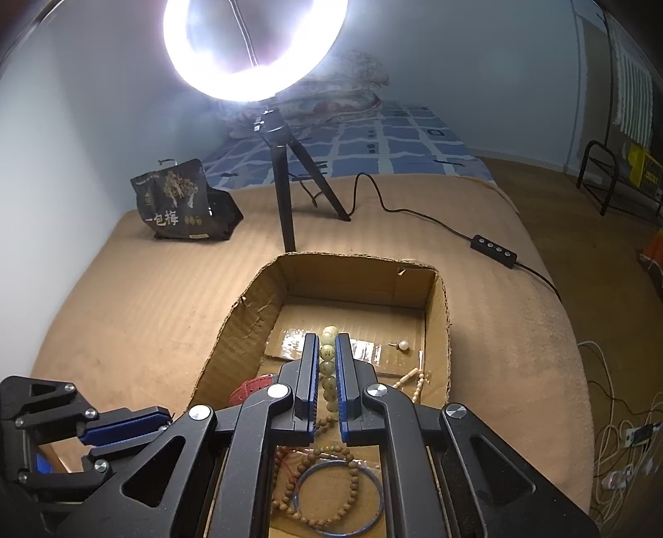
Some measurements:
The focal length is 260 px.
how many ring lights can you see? there's one ring light.
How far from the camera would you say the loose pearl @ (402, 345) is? 21.8 cm
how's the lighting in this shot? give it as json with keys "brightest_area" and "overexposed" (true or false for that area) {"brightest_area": "ring light at the top", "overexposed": true}
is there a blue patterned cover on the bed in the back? yes, the bed at the back has a blue patterned cover.
